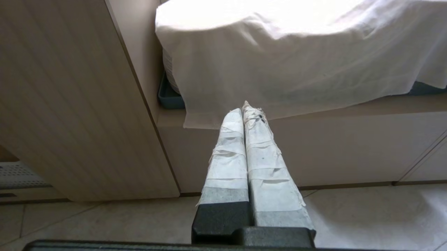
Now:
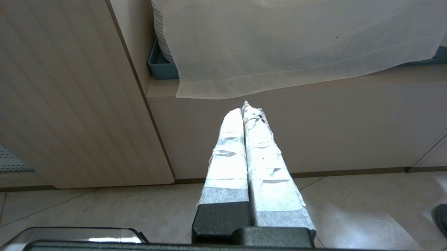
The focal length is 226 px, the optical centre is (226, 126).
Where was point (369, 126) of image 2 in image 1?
[357, 148]
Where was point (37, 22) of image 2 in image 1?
[67, 73]
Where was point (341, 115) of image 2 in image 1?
[331, 139]
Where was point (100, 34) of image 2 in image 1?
[119, 81]
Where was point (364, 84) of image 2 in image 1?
[350, 114]
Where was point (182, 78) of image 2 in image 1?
[188, 109]
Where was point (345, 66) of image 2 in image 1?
[333, 98]
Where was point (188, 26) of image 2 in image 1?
[194, 68]
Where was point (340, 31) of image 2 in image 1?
[328, 70]
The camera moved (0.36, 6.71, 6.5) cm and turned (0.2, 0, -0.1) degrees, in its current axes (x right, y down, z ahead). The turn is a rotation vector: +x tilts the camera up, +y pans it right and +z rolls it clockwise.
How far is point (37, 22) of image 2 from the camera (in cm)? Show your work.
In image 1: (67, 73)
Lens distortion: small
Without the rotation = (67, 73) rotated by (-0.2, 0, 0.1) degrees = (67, 74)
Disparity in y = 74 - 22 = 52 px
Pixels from centre = 74 - 126 = -52 px
Depth = (focal length * move down - pixels from centre * move ahead) / disparity = (226 * 6.71 - (-52) * 6.5) / 52 = (1516.46 - (-338)) / 52 = 1854.46 / 52 = 35.7 cm
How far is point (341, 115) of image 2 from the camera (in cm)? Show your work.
In image 1: (331, 139)
Lens distortion: small
Without the rotation = (331, 139) rotated by (-0.2, 0, 0.1) degrees = (331, 140)
Disparity in y = 140 - 115 = 25 px
Pixels from centre = 140 - 126 = 14 px
Depth = (focal length * move down - pixels from centre * move ahead) / disparity = (226 * 6.71 - 14 * 6.5) / 25 = (1516.46 - 91) / 25 = 1425.46 / 25 = 57.0 cm
